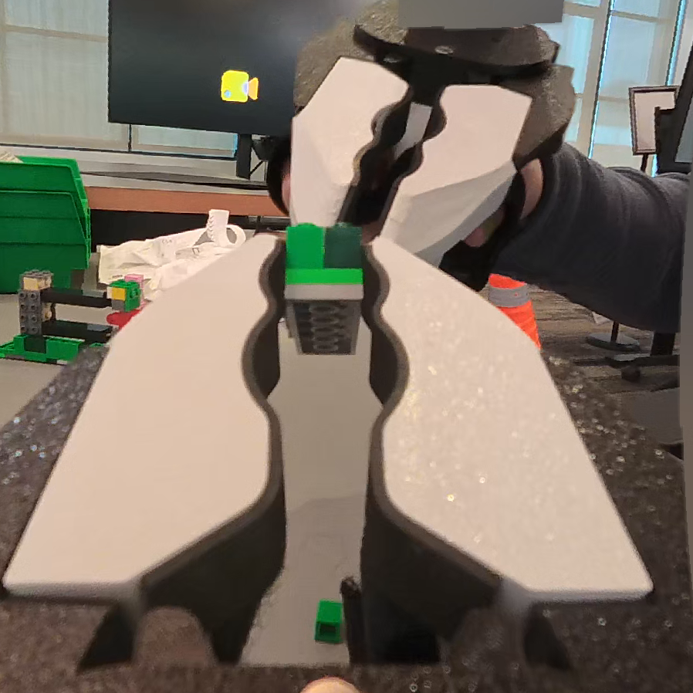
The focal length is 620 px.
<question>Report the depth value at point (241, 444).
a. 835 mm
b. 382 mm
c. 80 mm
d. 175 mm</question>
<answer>c. 80 mm</answer>
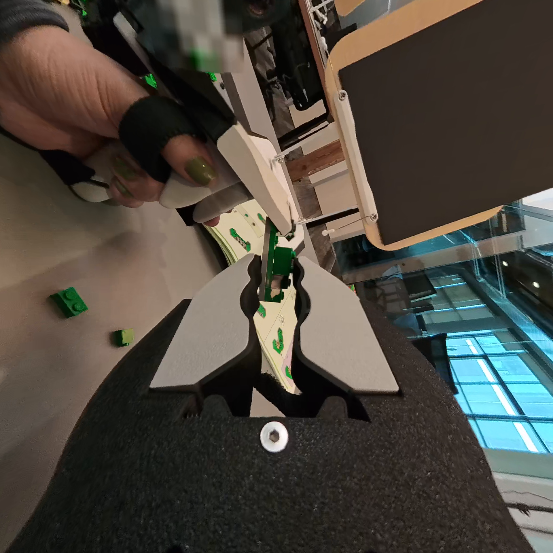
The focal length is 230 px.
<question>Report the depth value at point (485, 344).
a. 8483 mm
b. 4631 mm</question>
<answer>b. 4631 mm</answer>
